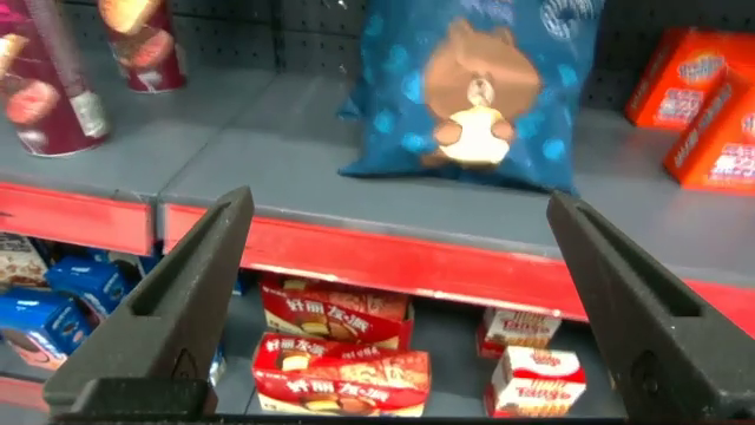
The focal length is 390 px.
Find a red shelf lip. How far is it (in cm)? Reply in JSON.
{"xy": [85, 220], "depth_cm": 30.1}
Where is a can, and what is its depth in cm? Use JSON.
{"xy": [148, 53], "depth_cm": 41.6}
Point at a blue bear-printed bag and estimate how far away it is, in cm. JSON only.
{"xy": [478, 64], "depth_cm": 27.8}
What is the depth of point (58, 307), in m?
0.527
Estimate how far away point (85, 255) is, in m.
0.615
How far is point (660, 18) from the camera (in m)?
0.433
